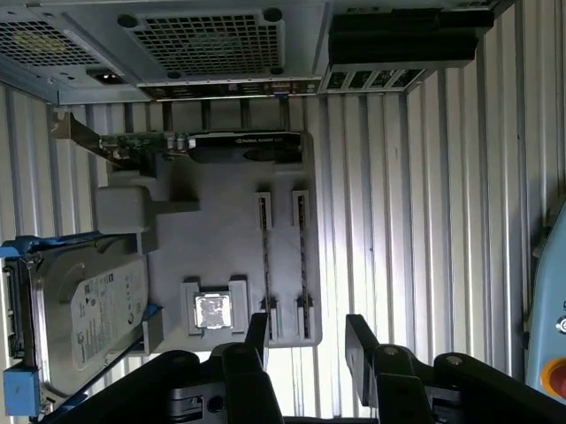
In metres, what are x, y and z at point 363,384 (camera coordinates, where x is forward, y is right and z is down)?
(0.116, 0.027, 0.057)

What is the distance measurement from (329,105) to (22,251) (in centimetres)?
27.7

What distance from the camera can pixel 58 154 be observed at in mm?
350

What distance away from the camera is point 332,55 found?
0.21 meters

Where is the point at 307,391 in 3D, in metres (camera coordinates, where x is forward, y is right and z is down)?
(0.362, 0.025, 0.184)

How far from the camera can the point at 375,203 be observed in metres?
0.35

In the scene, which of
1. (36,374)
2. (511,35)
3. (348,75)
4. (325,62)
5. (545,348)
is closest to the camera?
(36,374)

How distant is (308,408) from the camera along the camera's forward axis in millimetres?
364

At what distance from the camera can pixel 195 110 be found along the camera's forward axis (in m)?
0.35

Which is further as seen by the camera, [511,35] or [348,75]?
[511,35]

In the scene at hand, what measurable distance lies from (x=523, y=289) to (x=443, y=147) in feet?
0.56

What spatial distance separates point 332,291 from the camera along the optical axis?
356mm

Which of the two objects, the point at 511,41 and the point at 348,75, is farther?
the point at 511,41

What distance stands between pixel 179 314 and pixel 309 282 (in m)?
0.13

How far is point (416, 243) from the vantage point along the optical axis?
355 mm

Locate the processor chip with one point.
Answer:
[212, 311]

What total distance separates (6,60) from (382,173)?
334 mm

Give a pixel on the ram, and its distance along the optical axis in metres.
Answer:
(266,257), 0.346 metres

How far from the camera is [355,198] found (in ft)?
1.15

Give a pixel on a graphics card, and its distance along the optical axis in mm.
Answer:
(221, 143), 271 mm
